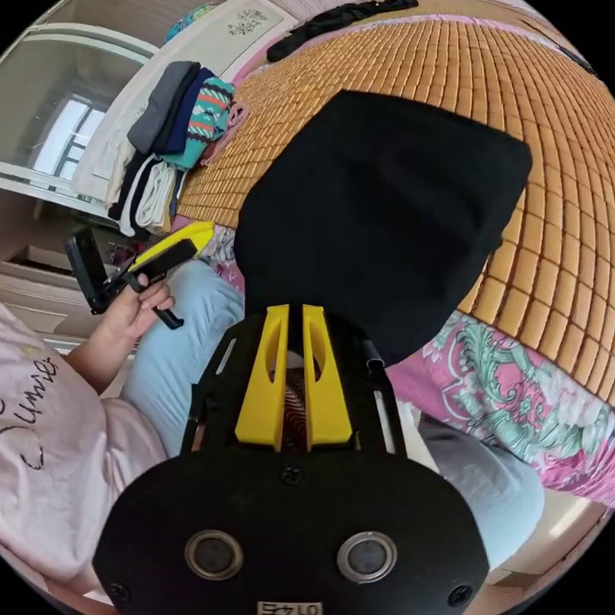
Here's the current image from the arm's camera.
Operator: Camera distance of point (x=242, y=363)? Round it.
Robot: About 3 in.
Operator: Camera distance of point (x=456, y=384)? Round it.
Robot: About 7 in.
Operator: Camera distance of point (x=111, y=248)? Round it.
Robot: About 113 in.
Operator: Camera distance of point (x=111, y=243)? Round it.
Robot: About 114 in.
Operator: Camera distance of point (x=142, y=437)? Round it.
Robot: About 9 in.
Operator: Camera distance of point (x=358, y=367)? Round it.
Robot: About 3 in.
